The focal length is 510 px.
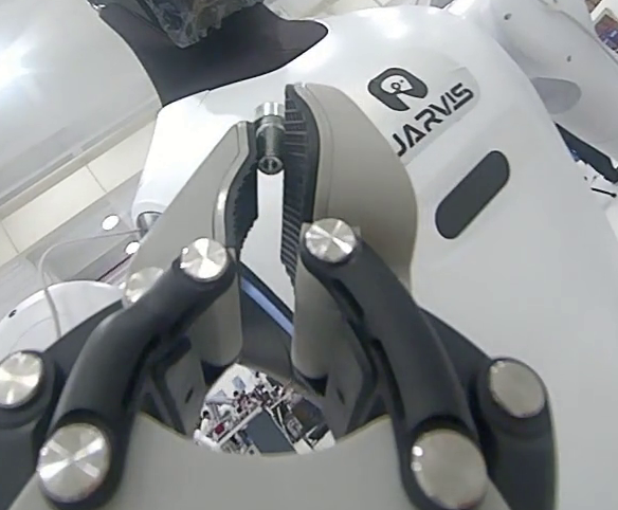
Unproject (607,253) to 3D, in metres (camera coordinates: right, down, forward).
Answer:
(0.205, -0.004, 0.372)

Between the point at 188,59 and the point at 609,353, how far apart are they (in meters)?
0.351

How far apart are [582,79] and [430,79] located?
0.257 m

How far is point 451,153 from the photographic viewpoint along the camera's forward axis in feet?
0.977

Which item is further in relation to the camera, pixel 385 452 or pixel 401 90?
pixel 401 90

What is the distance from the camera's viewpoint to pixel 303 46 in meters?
0.347

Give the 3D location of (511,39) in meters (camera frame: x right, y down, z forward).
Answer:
(0.189, -0.191, 0.442)

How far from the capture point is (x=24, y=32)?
3625 mm

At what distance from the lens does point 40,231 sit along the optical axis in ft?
15.431

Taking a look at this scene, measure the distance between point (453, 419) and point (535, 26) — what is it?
46.4 centimetres

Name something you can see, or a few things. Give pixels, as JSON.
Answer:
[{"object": "small metal bolt", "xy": [264, 113]}]

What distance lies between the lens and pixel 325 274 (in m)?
0.088

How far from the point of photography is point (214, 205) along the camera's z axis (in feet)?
0.336

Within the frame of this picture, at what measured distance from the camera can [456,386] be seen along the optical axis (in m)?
0.077

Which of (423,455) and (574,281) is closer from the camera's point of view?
(423,455)

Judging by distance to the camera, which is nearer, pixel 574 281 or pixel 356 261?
pixel 356 261

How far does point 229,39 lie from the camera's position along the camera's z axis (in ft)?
1.217

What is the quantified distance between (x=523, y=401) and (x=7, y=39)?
4611 millimetres
